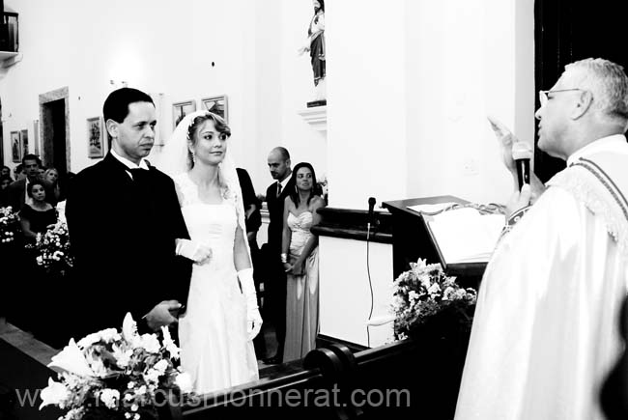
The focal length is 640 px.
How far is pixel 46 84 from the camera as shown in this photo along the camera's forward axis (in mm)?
15297

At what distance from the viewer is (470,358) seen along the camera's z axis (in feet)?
6.98

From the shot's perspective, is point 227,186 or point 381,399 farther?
point 227,186

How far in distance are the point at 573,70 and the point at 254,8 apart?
6963 mm

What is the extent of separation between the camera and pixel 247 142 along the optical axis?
349 inches

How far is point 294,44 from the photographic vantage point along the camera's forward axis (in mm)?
8242

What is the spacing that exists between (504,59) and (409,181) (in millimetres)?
1059

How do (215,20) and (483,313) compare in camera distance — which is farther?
(215,20)

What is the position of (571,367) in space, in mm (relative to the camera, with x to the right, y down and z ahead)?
(814, 498, 2023)

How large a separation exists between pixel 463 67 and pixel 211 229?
224 centimetres

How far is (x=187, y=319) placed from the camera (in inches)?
135

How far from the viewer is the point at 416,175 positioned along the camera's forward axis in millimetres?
4723

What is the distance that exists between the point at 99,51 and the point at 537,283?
12.5 m

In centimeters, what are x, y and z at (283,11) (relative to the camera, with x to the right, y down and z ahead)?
(-40, -260, 838)

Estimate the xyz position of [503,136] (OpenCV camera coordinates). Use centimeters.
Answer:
(95, -37, 321)

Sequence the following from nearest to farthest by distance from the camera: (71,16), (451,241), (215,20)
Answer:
1. (451,241)
2. (215,20)
3. (71,16)

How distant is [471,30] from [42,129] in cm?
1320

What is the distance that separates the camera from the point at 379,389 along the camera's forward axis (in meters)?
2.37

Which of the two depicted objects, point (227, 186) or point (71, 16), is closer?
point (227, 186)

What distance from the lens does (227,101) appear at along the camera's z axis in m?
9.16

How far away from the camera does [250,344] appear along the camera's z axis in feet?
11.9

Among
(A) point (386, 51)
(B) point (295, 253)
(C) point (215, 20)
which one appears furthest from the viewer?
(C) point (215, 20)

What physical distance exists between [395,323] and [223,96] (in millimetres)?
6798
